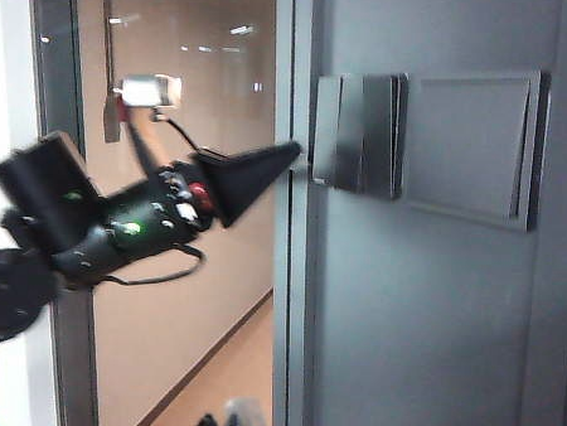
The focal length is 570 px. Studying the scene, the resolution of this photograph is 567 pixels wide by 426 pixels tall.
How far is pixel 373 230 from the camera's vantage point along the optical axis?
45.9 centimetres

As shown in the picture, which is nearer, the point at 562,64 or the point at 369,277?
the point at 562,64

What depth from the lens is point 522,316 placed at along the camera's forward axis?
35.8cm

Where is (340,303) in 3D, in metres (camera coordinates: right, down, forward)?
(0.050, 0.079, 0.503)

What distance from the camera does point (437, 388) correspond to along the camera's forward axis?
0.427 meters

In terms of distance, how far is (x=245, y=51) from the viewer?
2.414 metres

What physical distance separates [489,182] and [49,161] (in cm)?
30.5

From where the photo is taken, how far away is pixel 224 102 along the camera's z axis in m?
2.372

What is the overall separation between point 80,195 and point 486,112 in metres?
0.292

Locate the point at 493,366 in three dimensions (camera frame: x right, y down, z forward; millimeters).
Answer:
(139, 101, 384)

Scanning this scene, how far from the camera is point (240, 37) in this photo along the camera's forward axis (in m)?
2.379

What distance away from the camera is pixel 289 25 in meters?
0.492

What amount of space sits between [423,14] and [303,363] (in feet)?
1.073

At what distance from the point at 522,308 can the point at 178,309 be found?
7.554 ft

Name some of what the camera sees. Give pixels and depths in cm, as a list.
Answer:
- panel (434, 319): 42.1 cm

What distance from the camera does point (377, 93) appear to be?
42.4cm
